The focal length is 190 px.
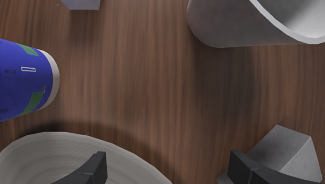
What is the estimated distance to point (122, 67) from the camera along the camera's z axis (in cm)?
16.7

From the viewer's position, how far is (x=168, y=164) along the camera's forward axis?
17.8 cm

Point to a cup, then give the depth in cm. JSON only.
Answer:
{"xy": [254, 25], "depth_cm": 7.8}

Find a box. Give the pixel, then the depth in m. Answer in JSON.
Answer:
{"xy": [281, 158], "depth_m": 0.144}

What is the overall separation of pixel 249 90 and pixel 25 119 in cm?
22.7

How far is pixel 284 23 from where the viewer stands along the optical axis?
11.5 centimetres

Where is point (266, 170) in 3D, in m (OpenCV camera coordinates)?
(0.054, 0.040, 0.084)

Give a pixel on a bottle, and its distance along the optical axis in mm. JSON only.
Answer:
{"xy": [2, 80], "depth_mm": 78}

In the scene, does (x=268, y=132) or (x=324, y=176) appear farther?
(x=324, y=176)

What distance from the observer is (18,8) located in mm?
149

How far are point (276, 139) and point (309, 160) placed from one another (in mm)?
43

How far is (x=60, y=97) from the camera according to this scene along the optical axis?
16.2 centimetres

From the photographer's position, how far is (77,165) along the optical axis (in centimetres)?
15.9

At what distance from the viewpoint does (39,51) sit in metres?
0.139

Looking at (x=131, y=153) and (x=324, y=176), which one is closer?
(x=131, y=153)

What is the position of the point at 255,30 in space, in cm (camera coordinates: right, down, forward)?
(4.5, -2.9, 8.3)

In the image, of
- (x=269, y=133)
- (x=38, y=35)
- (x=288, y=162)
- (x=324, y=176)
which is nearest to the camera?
(x=288, y=162)

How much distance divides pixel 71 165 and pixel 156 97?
103mm

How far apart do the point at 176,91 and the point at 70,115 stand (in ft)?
0.331

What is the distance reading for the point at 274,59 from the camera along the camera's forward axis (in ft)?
0.604
